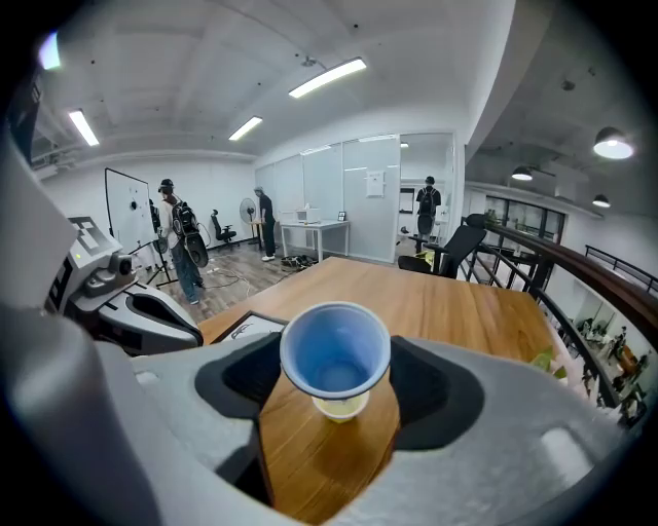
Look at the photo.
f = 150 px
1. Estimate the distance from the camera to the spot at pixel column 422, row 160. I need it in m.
roughly 3.48m
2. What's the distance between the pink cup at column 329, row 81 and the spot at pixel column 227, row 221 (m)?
not found
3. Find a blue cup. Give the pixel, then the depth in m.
column 335, row 350, 0.11m
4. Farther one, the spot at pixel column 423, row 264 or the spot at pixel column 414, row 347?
the spot at pixel column 423, row 264
